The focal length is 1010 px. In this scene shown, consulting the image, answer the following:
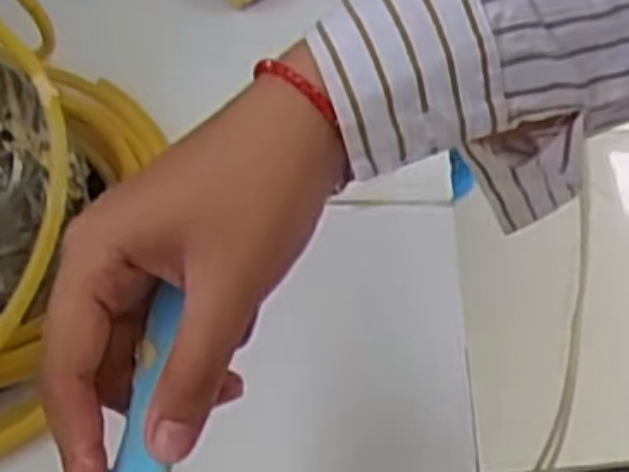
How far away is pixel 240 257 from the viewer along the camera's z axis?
0.967ft

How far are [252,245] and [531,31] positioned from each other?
11.5cm

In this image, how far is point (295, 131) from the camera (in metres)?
0.301

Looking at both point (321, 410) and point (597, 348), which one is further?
point (597, 348)

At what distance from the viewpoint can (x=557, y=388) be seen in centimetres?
84.6

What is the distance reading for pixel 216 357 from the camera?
0.974ft

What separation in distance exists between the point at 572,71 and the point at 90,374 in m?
0.182

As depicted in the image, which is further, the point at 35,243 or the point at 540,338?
the point at 540,338

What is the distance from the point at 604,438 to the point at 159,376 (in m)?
0.796

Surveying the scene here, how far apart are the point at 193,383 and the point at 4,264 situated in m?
0.154

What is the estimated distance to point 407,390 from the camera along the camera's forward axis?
434 mm

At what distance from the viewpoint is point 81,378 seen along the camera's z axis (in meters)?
0.292

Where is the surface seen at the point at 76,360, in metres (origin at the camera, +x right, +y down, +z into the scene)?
(-0.068, 0.036, 0.291)

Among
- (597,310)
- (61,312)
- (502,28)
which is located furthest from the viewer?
(597,310)

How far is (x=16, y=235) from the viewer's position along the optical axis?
0.417m

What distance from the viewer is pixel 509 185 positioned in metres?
0.403

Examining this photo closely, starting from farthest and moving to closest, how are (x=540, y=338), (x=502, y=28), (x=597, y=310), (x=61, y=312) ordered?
(x=597, y=310)
(x=540, y=338)
(x=502, y=28)
(x=61, y=312)

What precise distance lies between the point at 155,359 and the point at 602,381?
0.764 m

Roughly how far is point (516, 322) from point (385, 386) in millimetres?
419

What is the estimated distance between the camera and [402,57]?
12.14 inches

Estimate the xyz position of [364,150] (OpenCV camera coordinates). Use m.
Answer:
(0.015, -0.026, 0.308)

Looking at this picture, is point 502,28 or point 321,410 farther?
point 321,410

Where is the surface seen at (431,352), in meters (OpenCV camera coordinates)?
(0.052, 0.051, 0.446)
